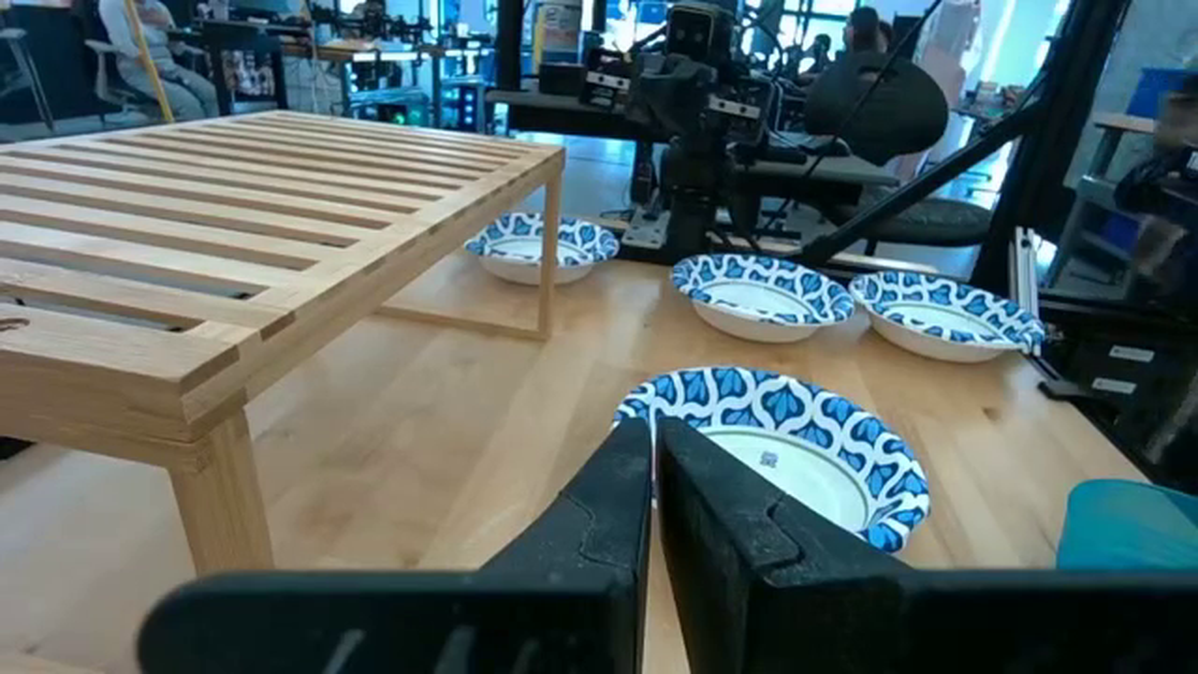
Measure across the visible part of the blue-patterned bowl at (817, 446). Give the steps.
Real size: about 18.0 cm
Edges: (660, 376), (930, 506)
Apparent size = sqrt((930 - 660)^2 + (506 - 376)^2) = 300 px
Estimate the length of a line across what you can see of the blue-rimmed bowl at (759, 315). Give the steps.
Real size: about 16.8 cm
Edges: (691, 298), (850, 298)
Apparent size = 850 - 691 = 159 px
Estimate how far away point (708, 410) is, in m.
0.423
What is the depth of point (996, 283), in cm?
70.0
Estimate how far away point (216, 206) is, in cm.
25.8
